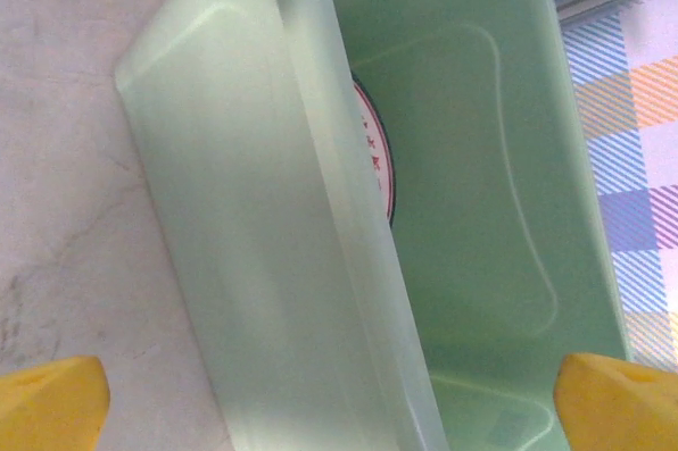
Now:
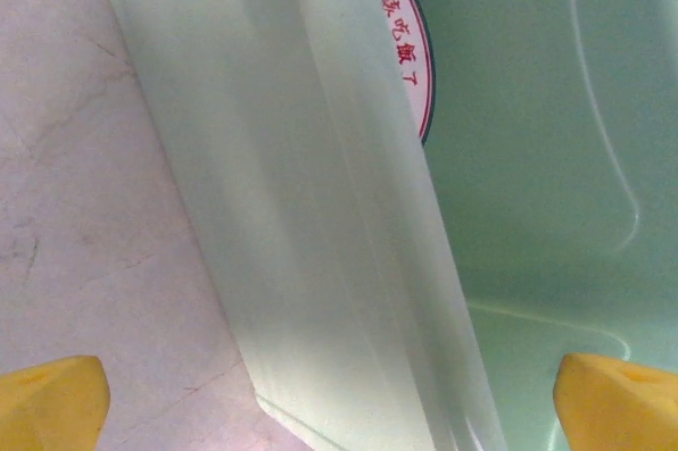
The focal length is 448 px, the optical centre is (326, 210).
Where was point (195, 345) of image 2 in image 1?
[188, 426]
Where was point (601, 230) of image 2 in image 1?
[529, 313]
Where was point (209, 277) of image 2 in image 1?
[203, 362]
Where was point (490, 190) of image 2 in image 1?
[440, 275]
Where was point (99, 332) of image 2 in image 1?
[107, 419]
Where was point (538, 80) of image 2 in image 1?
[477, 190]
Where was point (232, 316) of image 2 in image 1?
[224, 398]
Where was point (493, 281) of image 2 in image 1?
[442, 352]
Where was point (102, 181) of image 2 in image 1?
[116, 281]
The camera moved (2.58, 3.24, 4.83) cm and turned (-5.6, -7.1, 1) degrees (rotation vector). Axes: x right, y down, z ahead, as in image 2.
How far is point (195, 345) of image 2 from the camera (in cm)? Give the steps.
Same point in image 1: (188, 426)
Lens distortion: small
With the camera's turn undone = (188, 426) rotated by (5.6, 7.1, -1) degrees = (254, 371)
Parallax in x = 254 − 195 = 59 px
Pixels from centre = 254 − 326 = -72 px
Depth = (focal length × move right − pixels from centre × move ahead) ÷ parallax = (448 × 2.58 − (-72) × 4.83) ÷ 59 = (1155.84 − (-347.76)) ÷ 59 = 1503.6 ÷ 59 = 25.5 cm
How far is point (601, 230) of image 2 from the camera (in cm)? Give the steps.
Same point in image 1: (529, 313)
Lens distortion: small
With the camera's turn undone = (529, 313) rotated by (5.6, 7.1, -1) degrees = (597, 269)
Parallax in y = 269 − 230 = 39 px
Pixels from centre = 269 − 210 = 59 px
Depth = (focal length × move down − pixels from centre × move ahead) ÷ parallax = (448 × 3.24 − 59 × 4.83) ÷ 39 = (1451.52 − 284.97) ÷ 39 = 1166.55 ÷ 39 = 29.9 cm
